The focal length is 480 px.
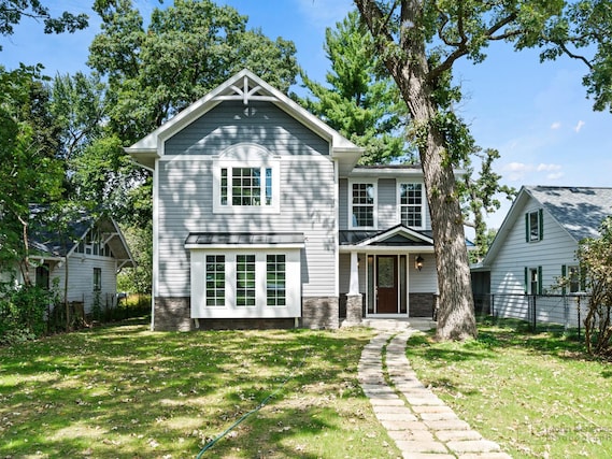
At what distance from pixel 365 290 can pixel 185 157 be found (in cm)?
790

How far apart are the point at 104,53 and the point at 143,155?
13.0 m

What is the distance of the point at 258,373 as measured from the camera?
8.32 meters

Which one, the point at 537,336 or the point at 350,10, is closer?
the point at 537,336

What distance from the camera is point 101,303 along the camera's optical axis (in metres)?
21.2

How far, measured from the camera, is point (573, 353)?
10715 mm

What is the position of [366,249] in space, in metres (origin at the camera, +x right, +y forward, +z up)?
(2.01, 16.25, -0.68)

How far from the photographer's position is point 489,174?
29447 mm

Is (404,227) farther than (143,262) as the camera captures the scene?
No

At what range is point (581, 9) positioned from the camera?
40.7 feet

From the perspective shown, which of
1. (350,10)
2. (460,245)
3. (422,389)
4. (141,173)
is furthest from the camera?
(350,10)

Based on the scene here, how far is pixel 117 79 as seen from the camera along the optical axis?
25.5 m

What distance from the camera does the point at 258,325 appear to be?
48.5 feet

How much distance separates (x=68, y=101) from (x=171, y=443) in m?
28.2

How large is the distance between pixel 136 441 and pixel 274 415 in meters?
1.63

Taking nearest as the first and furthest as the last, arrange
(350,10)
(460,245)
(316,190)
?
1. (460,245)
2. (316,190)
3. (350,10)

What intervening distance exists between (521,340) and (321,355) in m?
6.11

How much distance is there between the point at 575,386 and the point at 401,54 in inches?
327

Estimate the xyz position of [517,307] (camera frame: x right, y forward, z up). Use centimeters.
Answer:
(793, 1834, -294)

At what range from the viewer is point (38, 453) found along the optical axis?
450cm

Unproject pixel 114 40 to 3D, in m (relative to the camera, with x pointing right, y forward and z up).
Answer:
(-9.68, 24.17, 9.57)

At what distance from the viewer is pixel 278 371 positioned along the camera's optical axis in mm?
8466

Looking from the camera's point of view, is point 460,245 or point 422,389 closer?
point 422,389
